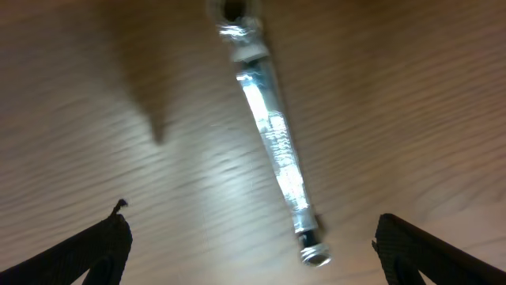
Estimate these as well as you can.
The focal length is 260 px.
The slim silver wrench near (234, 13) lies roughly 8.1 cm from the fingertips.
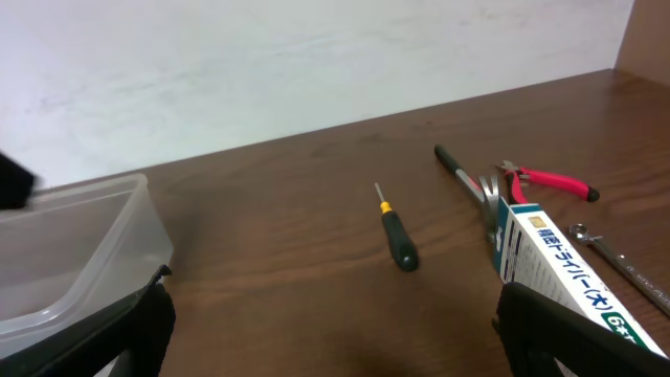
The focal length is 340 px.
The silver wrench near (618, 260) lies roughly 29.4 cm from the fingertips.
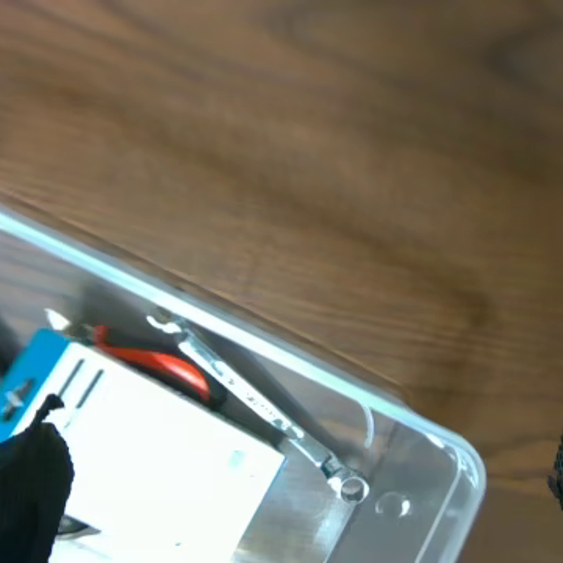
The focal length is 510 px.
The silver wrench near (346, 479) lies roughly 23.3 cm from the fingertips.
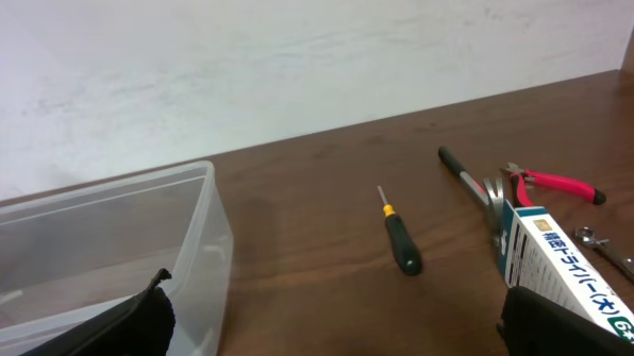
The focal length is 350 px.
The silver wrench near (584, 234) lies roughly 30.9 cm from the fingertips.
